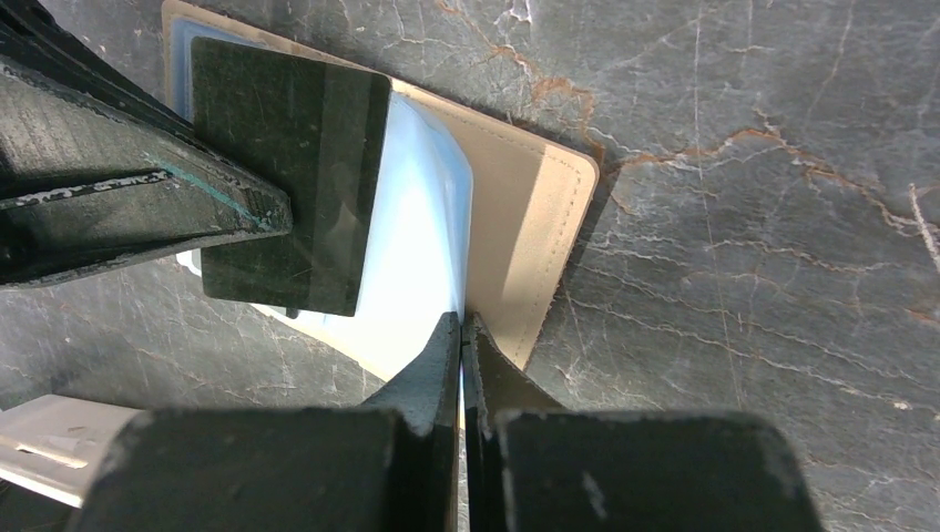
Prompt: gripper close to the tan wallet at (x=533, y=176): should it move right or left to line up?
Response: right

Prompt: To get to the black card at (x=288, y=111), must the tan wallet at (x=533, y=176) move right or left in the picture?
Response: left

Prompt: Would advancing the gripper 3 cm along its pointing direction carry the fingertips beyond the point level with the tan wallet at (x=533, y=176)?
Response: yes

